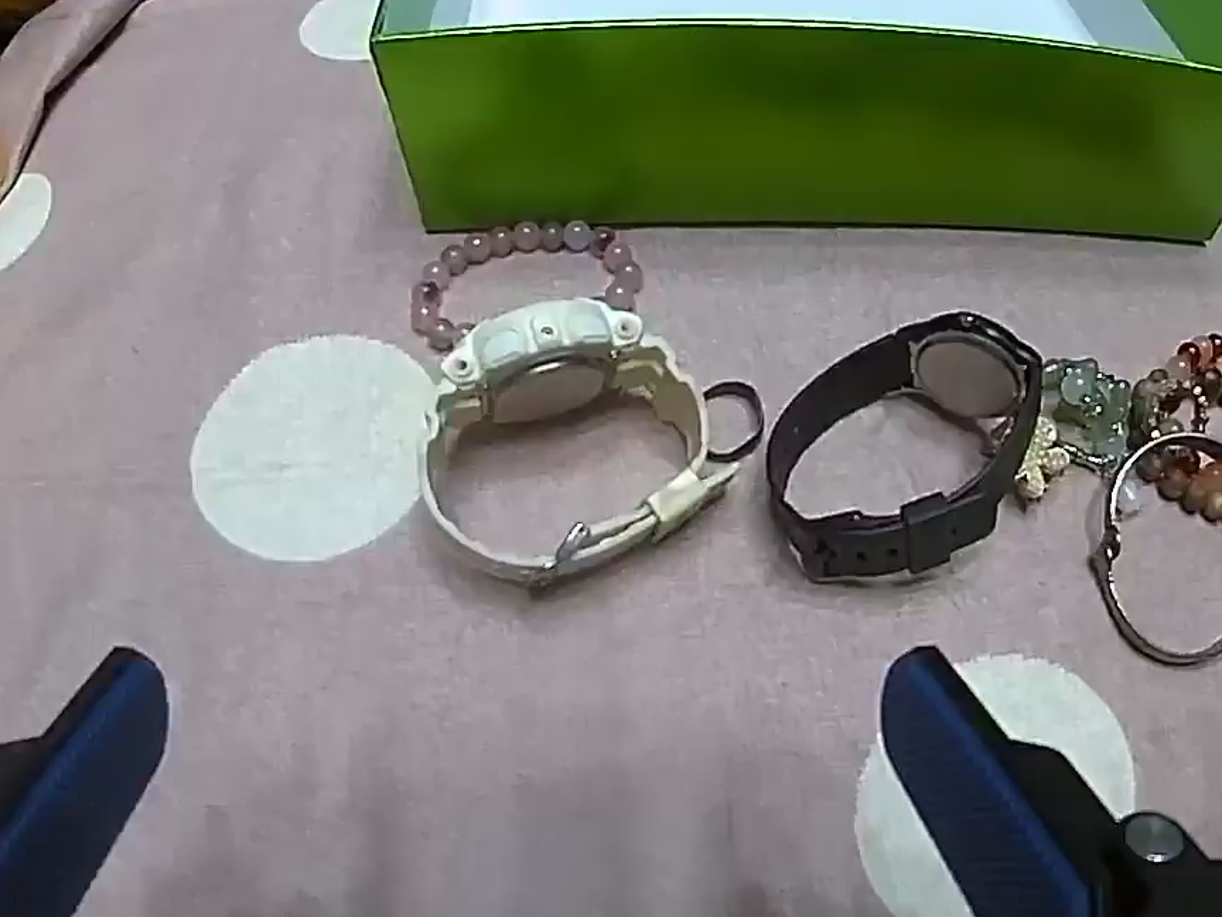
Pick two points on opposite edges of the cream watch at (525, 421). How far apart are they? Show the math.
Real span ≈ 6.4 cm
Edges: (440, 366), (683, 522)
Span in the image = √((683 − 440)² + (522 − 366)²) = 289 px
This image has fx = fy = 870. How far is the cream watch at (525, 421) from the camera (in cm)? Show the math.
Depth = focal length × real span / span in the image = 870 × 6.4 / 289 = 19.3 cm
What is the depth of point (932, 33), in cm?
18.5
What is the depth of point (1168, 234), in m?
0.229
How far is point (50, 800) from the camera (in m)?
0.075
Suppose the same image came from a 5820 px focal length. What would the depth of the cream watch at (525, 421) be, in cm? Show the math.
Depth = focal length × real span / span in the image = 5820 × 6.4 / 289 = 128.9 cm
